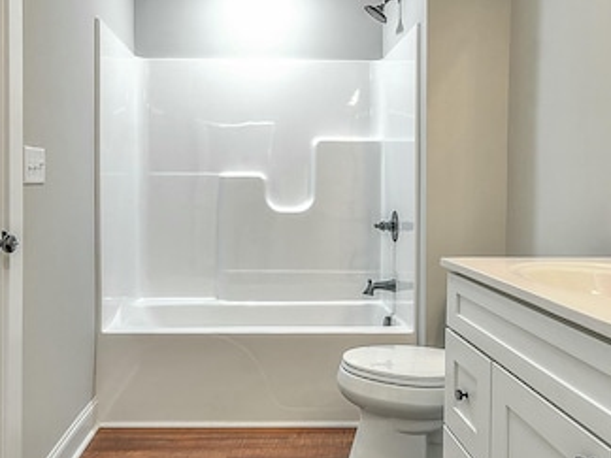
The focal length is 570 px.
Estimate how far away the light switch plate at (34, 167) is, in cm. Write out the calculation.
Edge pixels: (34, 146), (34, 185)
Actual size ~ 12.3 cm
Size in the image = 185 - 146 = 39 px
Depth = focal length * actual size / size in the image = 570 * 12.3 / 39 = 179.8 cm
